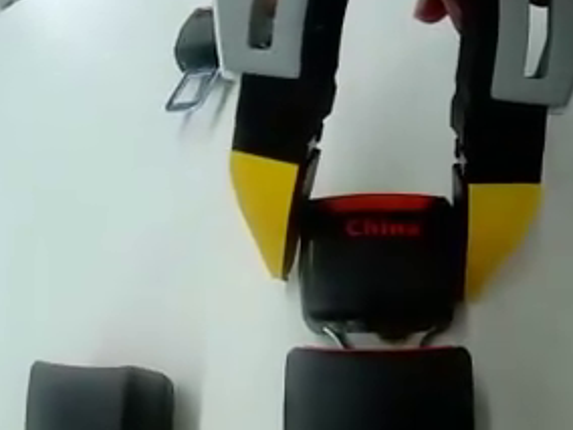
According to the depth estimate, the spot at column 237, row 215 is 0.168 m from the camera.
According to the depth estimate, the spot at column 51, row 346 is 0.153 m from the camera.
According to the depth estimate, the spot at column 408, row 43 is 0.212 m from the camera.
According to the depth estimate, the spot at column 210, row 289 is 0.152 m from the camera.
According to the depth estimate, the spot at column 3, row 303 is 0.171 m from the camera.
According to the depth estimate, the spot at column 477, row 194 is 0.112 m from the camera.
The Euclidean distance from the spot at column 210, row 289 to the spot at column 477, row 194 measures 0.096 m.
